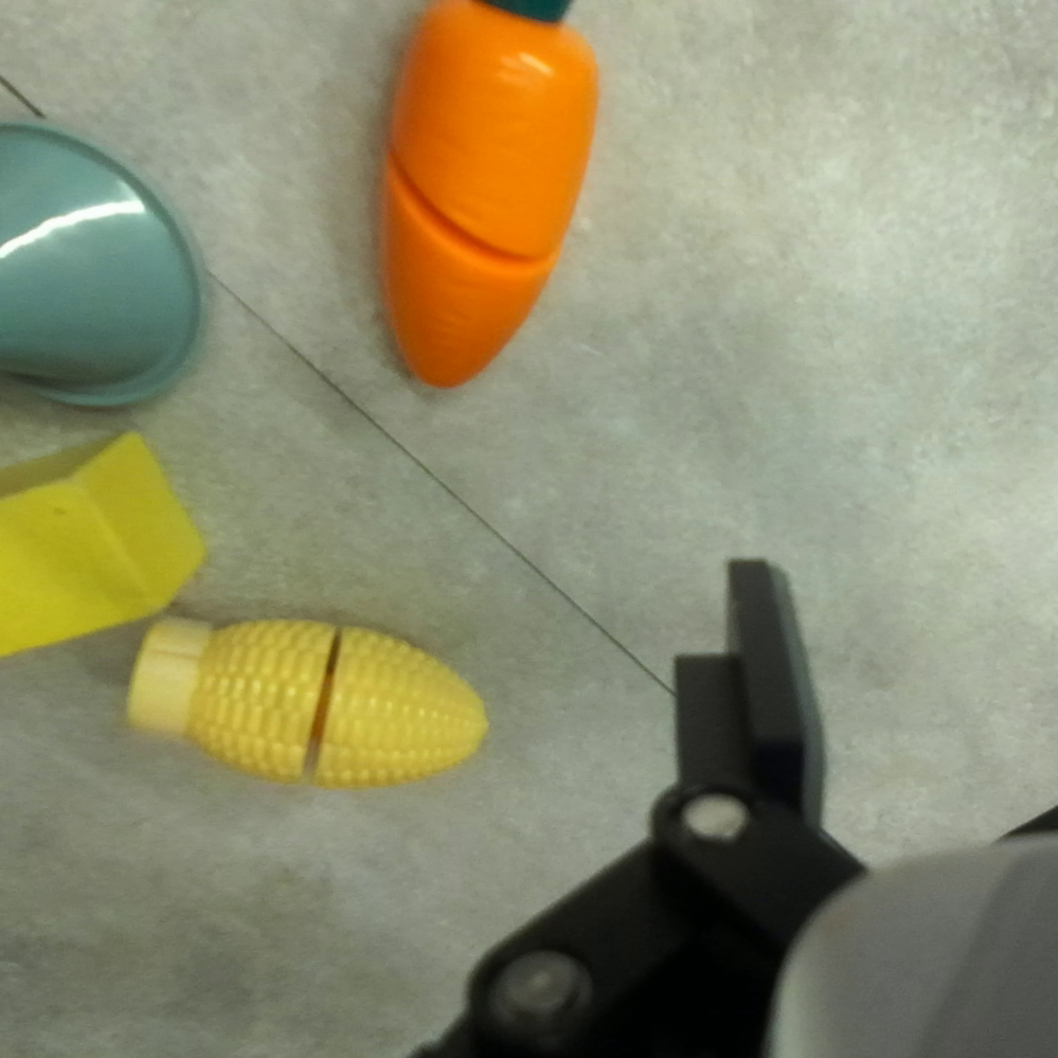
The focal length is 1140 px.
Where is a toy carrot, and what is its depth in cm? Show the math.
Pixel: (487, 172)
Edges: (385, 179), (576, 203)
Size in pixels = √((576 - 385)² + (203 - 179)²) = 193 px
Real size ≈ 3.3 cm
Distance from the camera = focal length × real size / size in pixels = 1140 × 3.3 / 193 = 19.5 cm
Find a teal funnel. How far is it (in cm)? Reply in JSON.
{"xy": [61, 278], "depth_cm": 19.9}
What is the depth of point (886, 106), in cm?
22.2
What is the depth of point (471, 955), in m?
0.351
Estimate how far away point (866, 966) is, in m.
0.074
